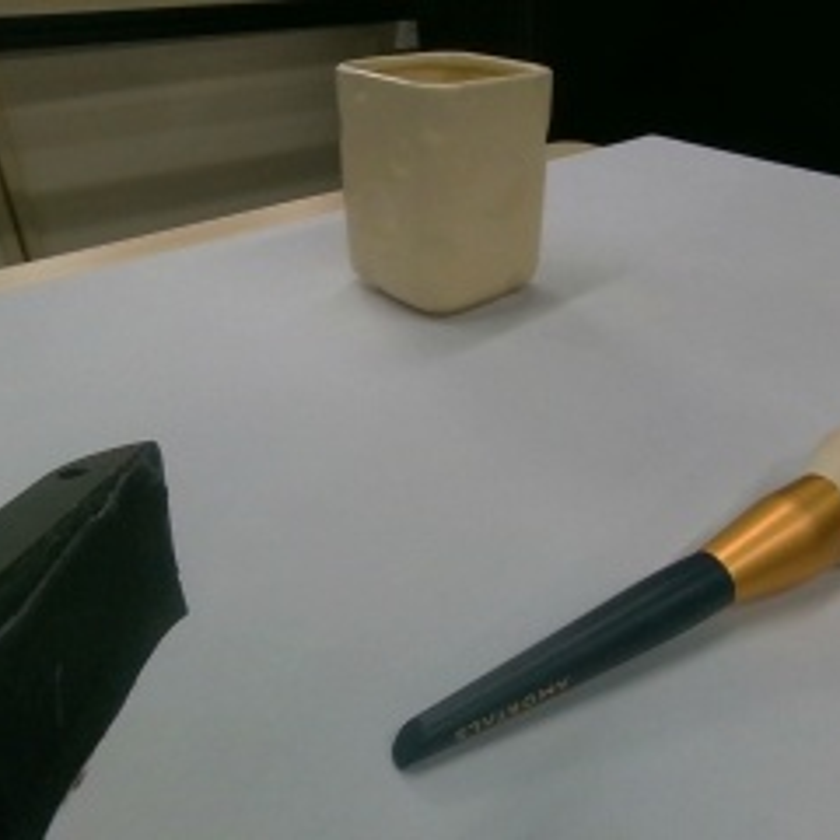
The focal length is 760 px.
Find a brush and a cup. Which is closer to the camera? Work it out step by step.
Brush: at (813, 526), depth: about 21.5 cm
Cup: at (442, 113), depth: about 32.0 cm
Compare the depths: 21.5 < 32.0
Answer: brush
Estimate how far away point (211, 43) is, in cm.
147.6
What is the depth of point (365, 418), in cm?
30.3
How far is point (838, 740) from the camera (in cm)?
18.4
